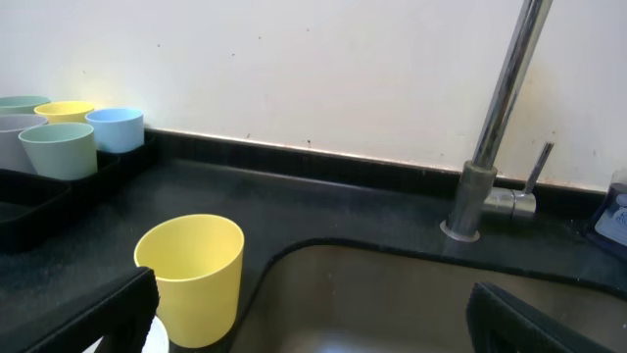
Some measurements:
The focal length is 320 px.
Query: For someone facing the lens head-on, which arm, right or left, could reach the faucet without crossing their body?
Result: Left.
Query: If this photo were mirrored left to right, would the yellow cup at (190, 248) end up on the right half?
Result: Yes.
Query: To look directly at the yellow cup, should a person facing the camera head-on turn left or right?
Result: Right.
